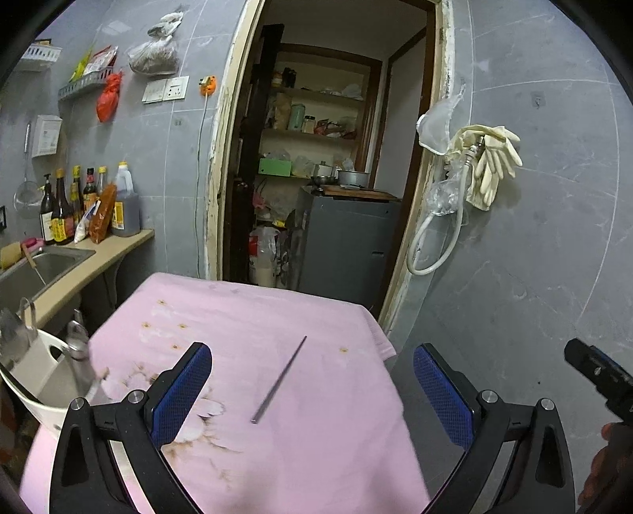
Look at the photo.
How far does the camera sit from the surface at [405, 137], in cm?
The surface at [405, 137] sits about 119.3 centimetres away.
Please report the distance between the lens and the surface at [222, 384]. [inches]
Approximately 11.1 inches.
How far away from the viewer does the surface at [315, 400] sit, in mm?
Around 286 millimetres.
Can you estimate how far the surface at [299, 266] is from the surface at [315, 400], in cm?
I get 103.1 centimetres.
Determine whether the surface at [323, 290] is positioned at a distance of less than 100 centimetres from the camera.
No.
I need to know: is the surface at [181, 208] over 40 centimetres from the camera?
Yes.
